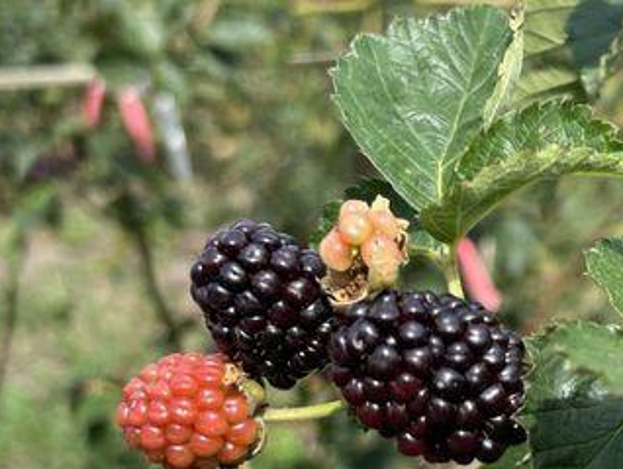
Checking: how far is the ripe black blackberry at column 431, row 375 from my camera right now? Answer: About 32.2 centimeters.
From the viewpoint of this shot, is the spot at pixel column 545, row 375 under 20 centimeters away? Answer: No.
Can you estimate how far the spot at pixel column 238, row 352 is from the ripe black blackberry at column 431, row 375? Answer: About 4.4 centimeters.
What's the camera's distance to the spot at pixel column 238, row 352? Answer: About 35.3 centimeters.
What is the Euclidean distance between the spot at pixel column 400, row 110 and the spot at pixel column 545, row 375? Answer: About 5.8 centimeters.
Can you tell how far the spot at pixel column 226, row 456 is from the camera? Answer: About 35.5 centimeters.
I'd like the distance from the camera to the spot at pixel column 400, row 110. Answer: About 35.6 centimeters.
